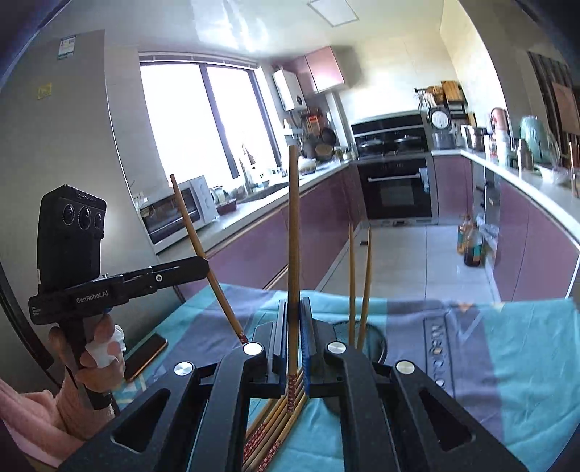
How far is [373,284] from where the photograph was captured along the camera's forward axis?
5.110 feet

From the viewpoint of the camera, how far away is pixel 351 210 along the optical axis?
2318mm

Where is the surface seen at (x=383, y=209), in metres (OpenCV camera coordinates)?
(1.012, -0.467, 2.272)

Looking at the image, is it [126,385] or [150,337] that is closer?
[126,385]

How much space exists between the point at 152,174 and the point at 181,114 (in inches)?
23.85

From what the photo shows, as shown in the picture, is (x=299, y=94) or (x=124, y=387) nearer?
(x=124, y=387)

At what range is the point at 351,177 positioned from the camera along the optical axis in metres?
2.265

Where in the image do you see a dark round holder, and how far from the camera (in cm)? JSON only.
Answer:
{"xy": [379, 343], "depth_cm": 30.3}

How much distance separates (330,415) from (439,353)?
0.174m

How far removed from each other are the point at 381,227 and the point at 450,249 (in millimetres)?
903

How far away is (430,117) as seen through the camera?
1755 millimetres

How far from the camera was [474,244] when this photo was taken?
124.7 centimetres

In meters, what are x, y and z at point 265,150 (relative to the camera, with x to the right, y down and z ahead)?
(-0.271, -1.090, 2.219)

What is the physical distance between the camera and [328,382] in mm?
68

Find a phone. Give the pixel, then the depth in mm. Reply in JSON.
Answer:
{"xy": [144, 353], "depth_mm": 405}

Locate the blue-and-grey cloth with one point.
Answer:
[507, 363]

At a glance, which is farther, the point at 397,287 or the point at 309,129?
the point at 309,129

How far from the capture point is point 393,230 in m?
2.227

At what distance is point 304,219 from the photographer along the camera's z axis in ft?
4.805

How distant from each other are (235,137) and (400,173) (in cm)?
166.5
